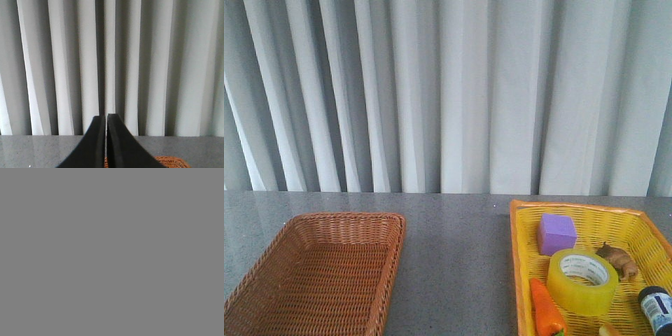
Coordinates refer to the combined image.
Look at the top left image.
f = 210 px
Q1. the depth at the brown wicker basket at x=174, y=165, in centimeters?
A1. 54.4 centimeters

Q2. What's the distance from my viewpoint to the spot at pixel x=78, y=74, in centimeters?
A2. 74.5 centimeters

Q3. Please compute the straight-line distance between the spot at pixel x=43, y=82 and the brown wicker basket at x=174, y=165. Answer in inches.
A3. 18.8 inches

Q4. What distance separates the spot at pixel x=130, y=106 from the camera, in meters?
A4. 0.742 meters

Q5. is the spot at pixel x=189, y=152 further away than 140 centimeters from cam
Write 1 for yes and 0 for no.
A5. 0

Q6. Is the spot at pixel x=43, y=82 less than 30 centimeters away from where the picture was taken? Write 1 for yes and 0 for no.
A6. 0

